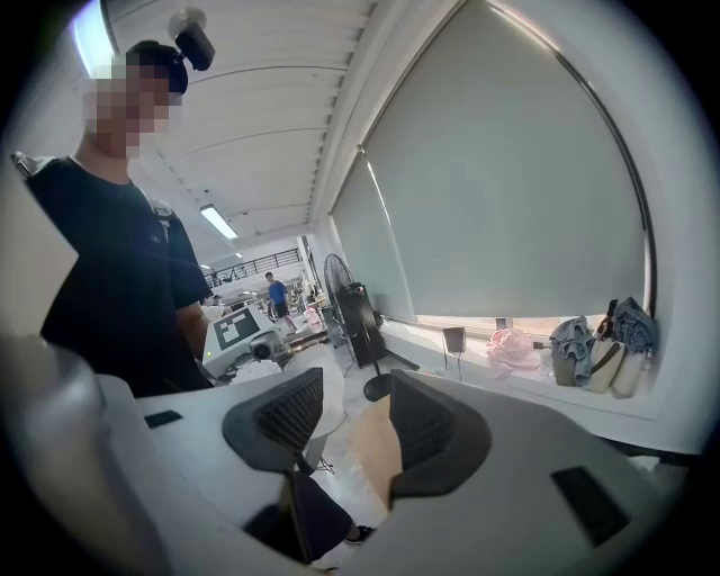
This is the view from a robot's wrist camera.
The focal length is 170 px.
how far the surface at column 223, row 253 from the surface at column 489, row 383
roughly 4.86 m
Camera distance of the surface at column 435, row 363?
roughly 1.35 m
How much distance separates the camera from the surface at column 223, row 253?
roughly 3.27 m
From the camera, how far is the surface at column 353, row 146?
roughly 1.68 m
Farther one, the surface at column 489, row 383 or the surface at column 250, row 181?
the surface at column 250, row 181
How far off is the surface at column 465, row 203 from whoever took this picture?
roughly 0.94 m
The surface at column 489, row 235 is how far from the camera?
roughly 0.87 m
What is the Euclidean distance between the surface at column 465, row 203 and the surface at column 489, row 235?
roughly 0.27 m
